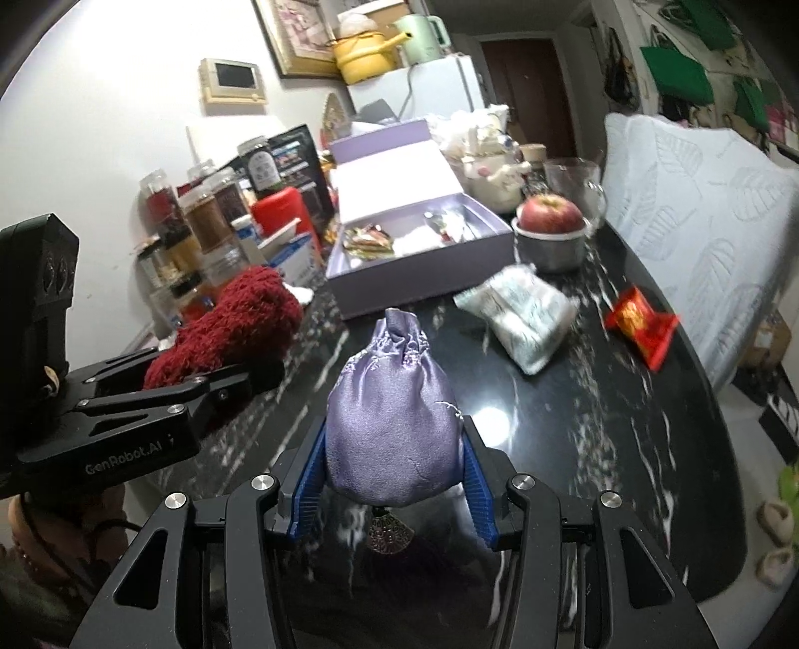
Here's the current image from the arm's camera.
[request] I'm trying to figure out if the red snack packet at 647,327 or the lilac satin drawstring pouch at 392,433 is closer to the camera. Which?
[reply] The lilac satin drawstring pouch.
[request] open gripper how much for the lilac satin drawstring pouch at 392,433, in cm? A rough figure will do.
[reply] Approximately 5 centimetres.
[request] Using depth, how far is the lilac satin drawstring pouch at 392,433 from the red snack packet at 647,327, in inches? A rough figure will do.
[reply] Approximately 9 inches.
